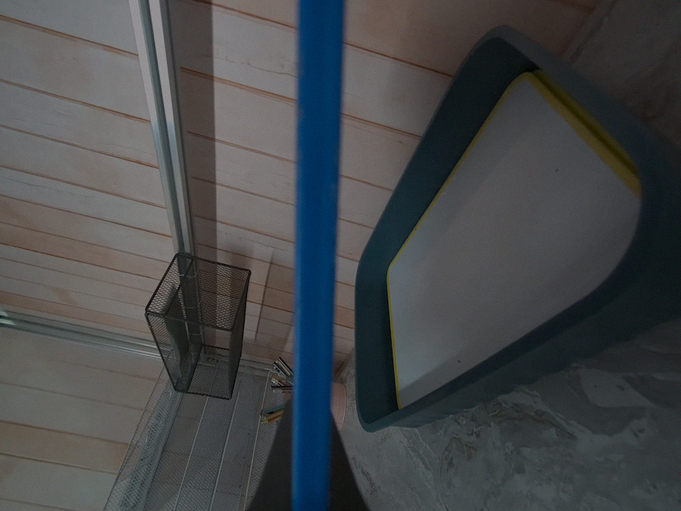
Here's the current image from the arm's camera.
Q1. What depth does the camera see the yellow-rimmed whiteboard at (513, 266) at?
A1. ~9.6 in

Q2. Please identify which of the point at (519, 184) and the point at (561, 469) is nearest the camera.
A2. the point at (561, 469)

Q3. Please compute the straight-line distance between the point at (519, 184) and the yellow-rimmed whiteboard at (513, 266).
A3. ~2.7 in

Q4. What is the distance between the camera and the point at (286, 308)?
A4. ~24.8 in

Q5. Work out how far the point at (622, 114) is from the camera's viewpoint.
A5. ~5.6 in

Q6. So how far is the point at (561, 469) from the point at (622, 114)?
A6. ~8.0 in

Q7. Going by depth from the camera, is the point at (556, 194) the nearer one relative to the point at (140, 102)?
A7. yes

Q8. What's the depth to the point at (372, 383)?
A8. ~15.5 in

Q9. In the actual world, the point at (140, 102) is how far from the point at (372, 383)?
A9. ~18.1 in

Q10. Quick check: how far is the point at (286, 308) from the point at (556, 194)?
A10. ~20.3 in

